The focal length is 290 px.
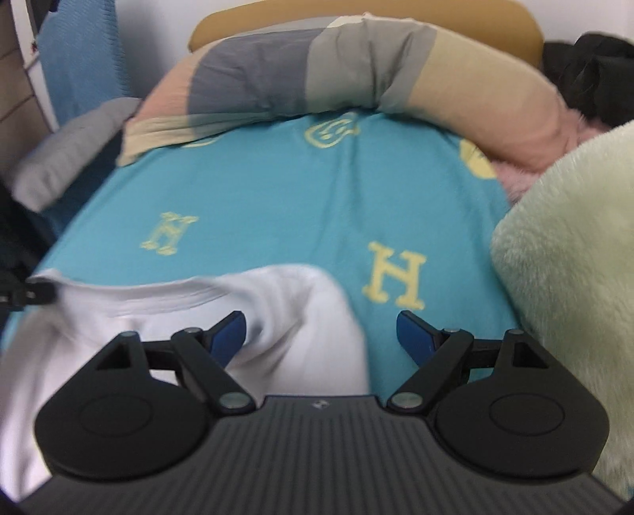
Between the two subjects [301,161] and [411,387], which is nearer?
[411,387]

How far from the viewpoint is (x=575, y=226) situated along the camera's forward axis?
0.087m

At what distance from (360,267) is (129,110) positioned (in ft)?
2.499

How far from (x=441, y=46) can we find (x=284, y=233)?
28.4cm

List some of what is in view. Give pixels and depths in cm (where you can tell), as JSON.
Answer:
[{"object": "pale green fluffy blanket", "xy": [566, 277], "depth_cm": 9.3}, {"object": "tan headboard", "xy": [390, 7]}, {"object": "striped pillow", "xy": [317, 79], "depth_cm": 31.2}]

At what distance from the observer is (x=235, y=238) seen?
233 millimetres

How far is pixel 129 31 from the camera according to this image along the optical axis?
64.4 centimetres

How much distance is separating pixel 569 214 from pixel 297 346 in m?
0.142

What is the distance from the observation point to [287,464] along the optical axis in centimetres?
3.9

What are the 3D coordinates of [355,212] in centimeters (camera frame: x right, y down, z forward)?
(2.6, -2.9, 23.6)

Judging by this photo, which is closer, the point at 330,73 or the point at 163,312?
the point at 163,312

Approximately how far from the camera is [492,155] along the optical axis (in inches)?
10.68

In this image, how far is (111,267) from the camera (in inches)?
9.01

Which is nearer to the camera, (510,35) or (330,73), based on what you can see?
(330,73)

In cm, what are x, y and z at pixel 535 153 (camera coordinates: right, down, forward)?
(22.3, -9.9, 23.9)

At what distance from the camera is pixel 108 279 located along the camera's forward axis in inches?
8.62

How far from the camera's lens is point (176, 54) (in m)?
0.705

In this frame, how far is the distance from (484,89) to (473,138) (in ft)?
0.203
